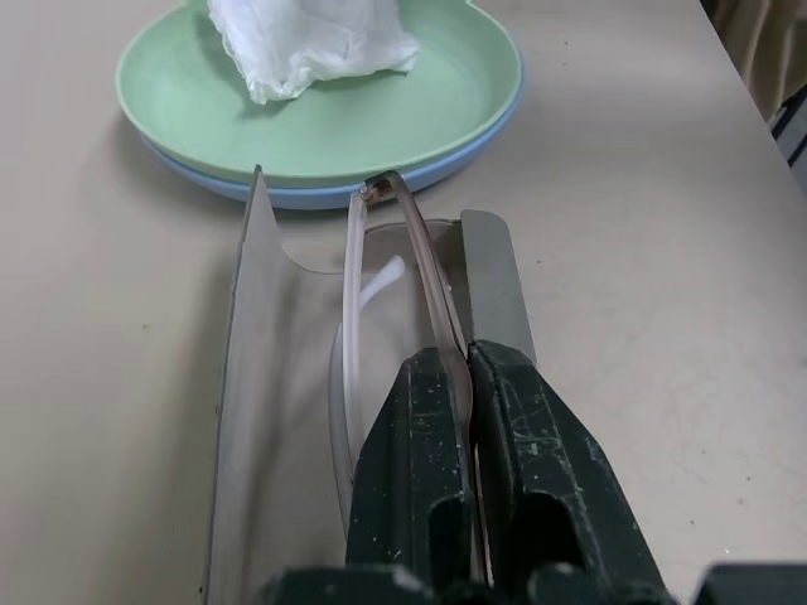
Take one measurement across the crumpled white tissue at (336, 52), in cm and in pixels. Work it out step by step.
True span ≈ 9.6 cm
Opposite edges: (226, 52), (418, 52)
Apparent span = 418 - 226 = 192 px
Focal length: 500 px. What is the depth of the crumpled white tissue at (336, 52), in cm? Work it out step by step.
Depth = focal length · true span / apparent span = 500 · 9.6 / 192 = 25.0 cm
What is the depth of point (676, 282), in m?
0.18
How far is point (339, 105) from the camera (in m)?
0.25
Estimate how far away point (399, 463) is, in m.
0.07
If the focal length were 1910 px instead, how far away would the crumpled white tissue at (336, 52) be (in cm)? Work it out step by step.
Depth = focal length · true span / apparent span = 1910 · 9.6 / 192 = 95.5 cm
